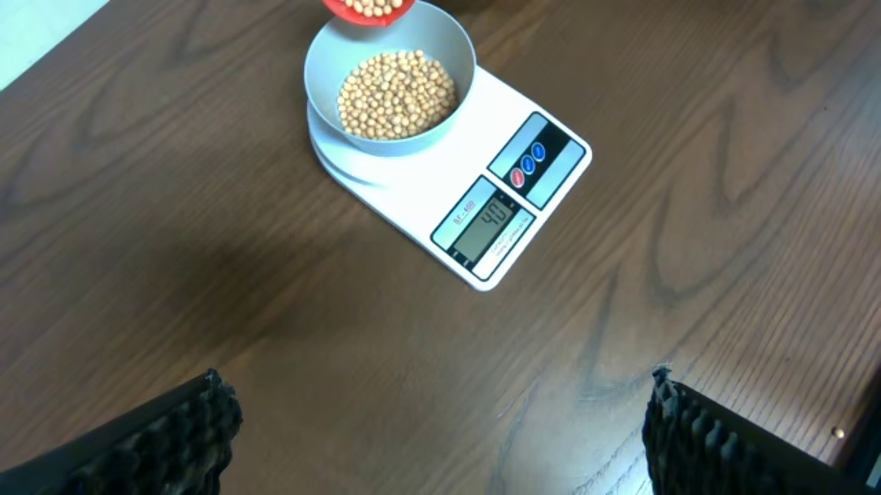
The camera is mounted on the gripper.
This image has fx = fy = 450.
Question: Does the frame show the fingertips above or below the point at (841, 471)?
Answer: Above.

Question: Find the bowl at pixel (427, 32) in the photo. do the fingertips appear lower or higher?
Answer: Lower.

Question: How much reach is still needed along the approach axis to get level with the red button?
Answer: 10.7 inches.

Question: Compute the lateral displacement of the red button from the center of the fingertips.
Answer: Right: 2.3 inches.

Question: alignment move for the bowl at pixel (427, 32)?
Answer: Left: 0.5 inches, up: 2.8 inches.

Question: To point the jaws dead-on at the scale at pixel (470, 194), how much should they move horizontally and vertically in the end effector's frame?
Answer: Right: 0.8 inches, down: 1.7 inches.

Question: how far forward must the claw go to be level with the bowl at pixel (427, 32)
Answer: 12.0 inches.

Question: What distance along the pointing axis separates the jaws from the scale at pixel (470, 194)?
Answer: 10.2 inches.

